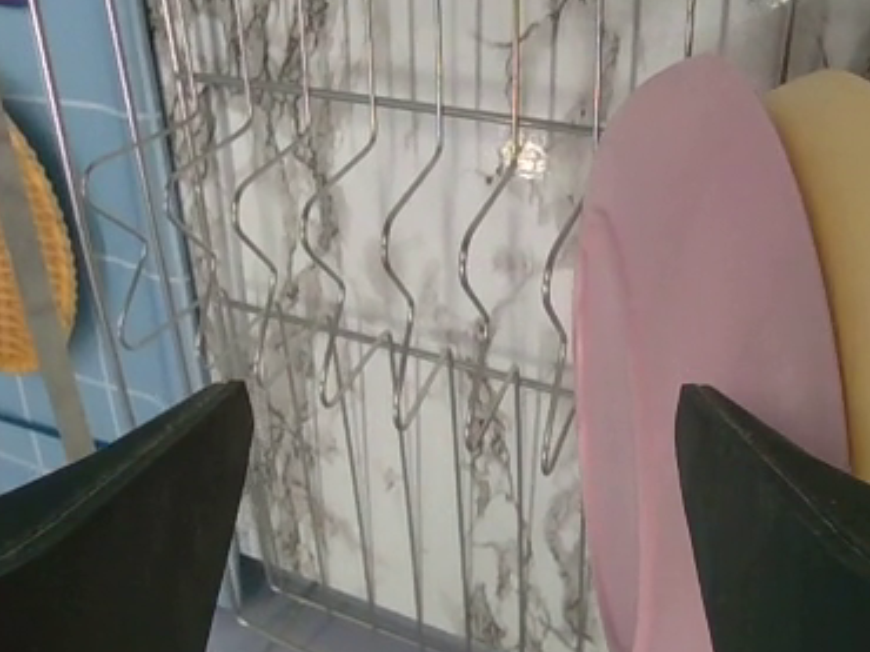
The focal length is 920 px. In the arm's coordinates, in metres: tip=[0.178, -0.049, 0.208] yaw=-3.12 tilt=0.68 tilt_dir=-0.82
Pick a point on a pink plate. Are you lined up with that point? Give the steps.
Pink plate: pixel (699, 278)
Spot straight below the gripper: (617, 270)
Error right in the picture ≈ 0.023 m
Error up in the picture ≈ 0.009 m
Picture right, in the arm's axes = (cos(yaw), sin(yaw)) = (cos(-3.12), sin(-3.12)) = (-1.000, -0.022)
Picture up, in the arm's axes = (-sin(yaw), cos(yaw)) = (0.022, -1.000)
Move = error right * picture right + error up * picture up = 0.023 * (-1.000, -0.022) + 0.009 * (0.022, -1.000) = (-0.023, -0.010) m
Target = tip + move = (0.178, -0.049) + (-0.023, -0.010) = (0.155, -0.059) m
Distance to move = sqrt((-0.023)^2 + (-0.010)^2) = 0.025 m
Lined up (within 0.02 m)? 0.025 >= 0.02, so no
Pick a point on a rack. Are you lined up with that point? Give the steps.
Rack: pixel (365, 88)
Spot straight below the gripper: (617, 270)
Error right in the picture ≈ -0.160 m
Error up in the picture ≈ 0.007 m
Picture right, in the arm's axes = (cos(yaw), sin(yaw)) = (cos(-3.12), sin(-3.12)) = (-1.000, -0.022)
Picture up, in the arm's axes = (-sin(yaw), cos(yaw)) = (0.022, -1.000)
Move = error right * picture right + error up * picture up = -0.160 * (-1.000, -0.022) + 0.007 * (0.022, -1.000) = (0.160, -0.003) m
Target = tip + move = (0.178, -0.049) + (0.160, -0.003) = (0.338, -0.052) m
Distance to move = sqrt(0.160^2 + (-0.003)^2) = 0.160 m
Lined up (within 0.02 m)? 0.160 >= 0.02, so no
